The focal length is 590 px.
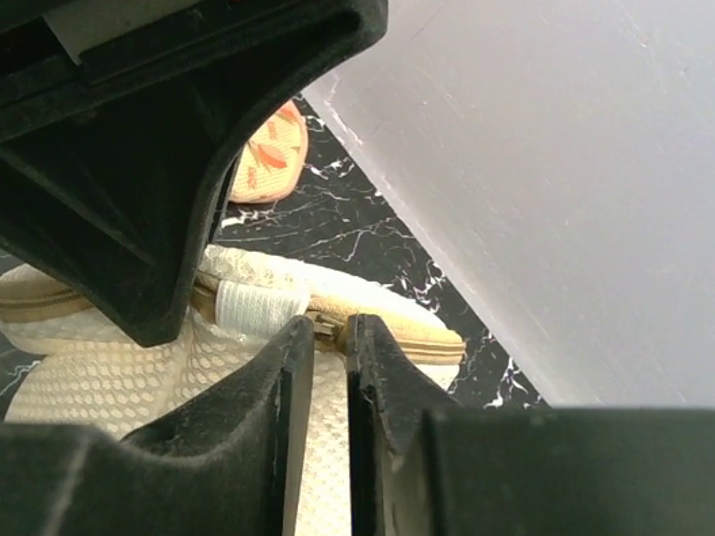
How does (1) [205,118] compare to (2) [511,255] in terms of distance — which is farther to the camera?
(2) [511,255]

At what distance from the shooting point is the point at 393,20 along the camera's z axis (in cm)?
62.5

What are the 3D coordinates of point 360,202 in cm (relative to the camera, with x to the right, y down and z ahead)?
(0.3, -6.8, 60.5)

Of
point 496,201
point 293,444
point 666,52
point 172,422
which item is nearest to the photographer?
point 172,422

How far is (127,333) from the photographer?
0.533 ft

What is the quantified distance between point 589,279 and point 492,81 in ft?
0.722

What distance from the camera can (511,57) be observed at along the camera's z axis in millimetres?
571

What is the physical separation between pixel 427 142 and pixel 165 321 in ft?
1.699

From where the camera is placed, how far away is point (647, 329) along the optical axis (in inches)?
22.08

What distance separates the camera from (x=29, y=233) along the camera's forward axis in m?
0.133

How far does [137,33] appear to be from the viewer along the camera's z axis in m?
0.088

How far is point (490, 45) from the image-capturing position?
1.899ft

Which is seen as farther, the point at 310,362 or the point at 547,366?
the point at 547,366

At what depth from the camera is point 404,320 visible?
17.1 centimetres

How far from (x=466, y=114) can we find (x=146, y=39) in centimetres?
55.3

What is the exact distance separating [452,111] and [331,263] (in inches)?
8.88

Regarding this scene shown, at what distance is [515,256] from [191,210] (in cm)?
52.7

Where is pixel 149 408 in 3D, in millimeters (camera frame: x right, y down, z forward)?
(-61, 41, 171)

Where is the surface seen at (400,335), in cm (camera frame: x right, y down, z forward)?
(1.2, 1.9, 16.6)

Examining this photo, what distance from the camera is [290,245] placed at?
49.3 cm

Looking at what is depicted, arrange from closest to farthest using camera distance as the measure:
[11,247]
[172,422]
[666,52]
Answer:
[172,422] < [11,247] < [666,52]

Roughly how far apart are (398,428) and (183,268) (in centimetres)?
8.4

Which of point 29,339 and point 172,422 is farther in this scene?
point 29,339
